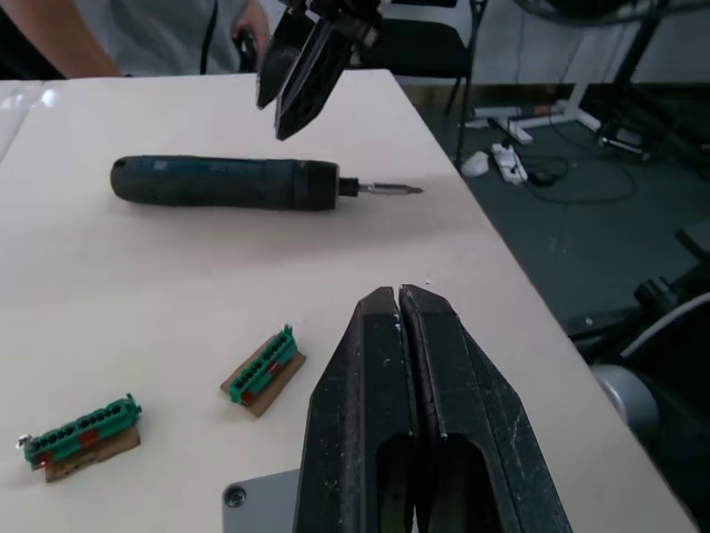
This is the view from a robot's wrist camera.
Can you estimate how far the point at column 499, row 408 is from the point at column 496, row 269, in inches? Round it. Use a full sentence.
From the point at column 496, row 269 to the point at column 499, row 408 it is 10 inches.
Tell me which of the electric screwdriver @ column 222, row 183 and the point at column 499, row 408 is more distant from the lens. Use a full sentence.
Of the two, the electric screwdriver @ column 222, row 183 and the point at column 499, row 408, the farther is the electric screwdriver @ column 222, row 183.
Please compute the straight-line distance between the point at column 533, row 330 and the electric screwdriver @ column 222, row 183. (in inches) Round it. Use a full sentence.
The Euclidean distance from the point at column 533, row 330 to the electric screwdriver @ column 222, row 183 measures 9 inches.
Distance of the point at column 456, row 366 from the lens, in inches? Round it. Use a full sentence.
From the viewpoint of this photo, the point at column 456, row 366 is 3 inches away.
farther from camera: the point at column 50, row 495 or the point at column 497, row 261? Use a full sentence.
Out of the point at column 50, row 495 and the point at column 497, row 261, the one further from the camera is the point at column 497, row 261.
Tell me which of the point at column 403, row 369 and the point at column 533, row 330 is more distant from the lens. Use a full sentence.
For the point at column 403, row 369 versus the point at column 533, row 330, the deeper object is the point at column 533, row 330.
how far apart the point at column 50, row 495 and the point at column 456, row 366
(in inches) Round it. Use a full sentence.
As the crow flies, the point at column 50, row 495 to the point at column 456, row 366 is 8 inches.
